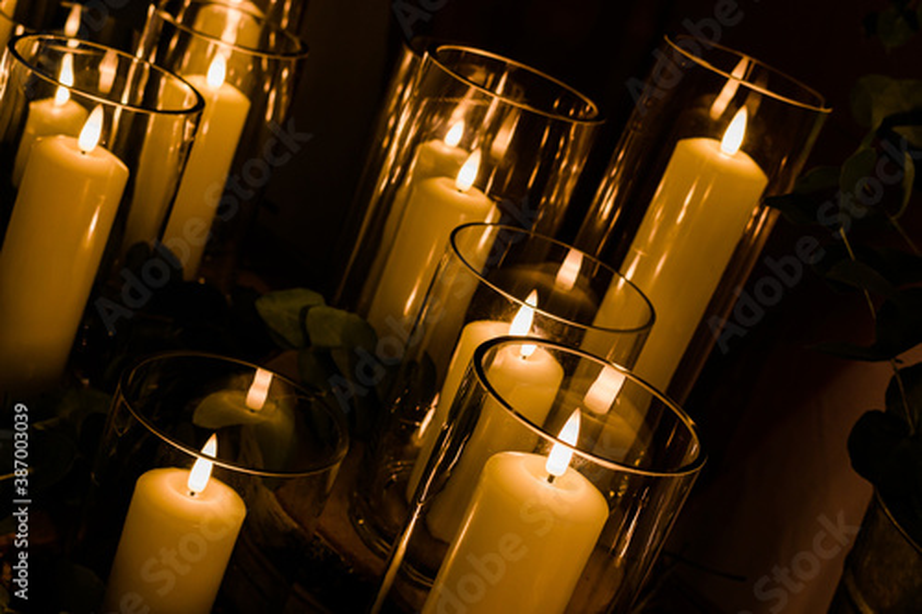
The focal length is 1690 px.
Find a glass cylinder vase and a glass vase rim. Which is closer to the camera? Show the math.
Glass cylinder vase: at (697, 192), depth ≈ 108.1 cm
Glass vase rim: at (222, 461), depth ≈ 89.1 cm
Comparison: 89.1 < 108.1
Closer to the camera: glass vase rim
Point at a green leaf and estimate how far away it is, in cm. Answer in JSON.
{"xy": [288, 314], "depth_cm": 111.5}
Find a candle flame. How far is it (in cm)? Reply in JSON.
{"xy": [563, 452], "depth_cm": 84.8}
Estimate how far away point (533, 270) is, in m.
1.05
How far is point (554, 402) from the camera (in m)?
0.93
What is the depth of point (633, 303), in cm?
104.4
